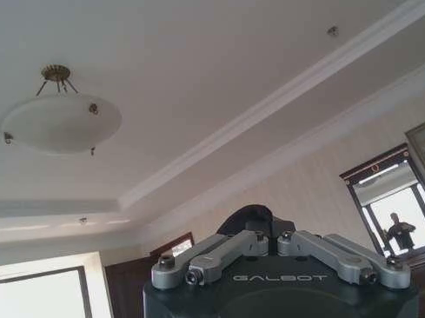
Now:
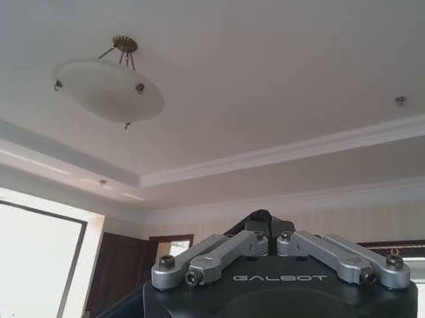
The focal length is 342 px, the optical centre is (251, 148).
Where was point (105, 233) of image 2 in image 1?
[106, 267]
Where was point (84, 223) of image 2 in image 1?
[80, 268]
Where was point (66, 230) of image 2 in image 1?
[66, 282]
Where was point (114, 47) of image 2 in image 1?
[46, 80]
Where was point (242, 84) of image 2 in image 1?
[184, 70]
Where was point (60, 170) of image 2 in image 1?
[35, 226]
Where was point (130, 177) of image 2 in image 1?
[109, 204]
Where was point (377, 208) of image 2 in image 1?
[346, 137]
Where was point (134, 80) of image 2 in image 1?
[83, 102]
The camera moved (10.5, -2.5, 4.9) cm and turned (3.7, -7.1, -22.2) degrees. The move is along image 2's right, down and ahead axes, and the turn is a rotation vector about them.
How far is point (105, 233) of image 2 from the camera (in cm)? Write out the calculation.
Match in image 1: (106, 267)
Lens distortion: small
Corrected for the turn = (106, 267) rotated by (-3.7, 7.1, 22.2) degrees = (114, 231)
Disparity in x = 114 - 105 = 9 px, too small to triangulate
Estimated depth ≈ 482.3 cm
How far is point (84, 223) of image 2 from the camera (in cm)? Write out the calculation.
Match in image 1: (80, 268)
Lens distortion: small
Corrected for the turn = (80, 268) rotated by (-3.7, 7.1, 22.2) degrees = (92, 222)
Disparity in x = 92 - 84 = 8 px, too small to triangulate
Estimated depth ≈ 525.2 cm
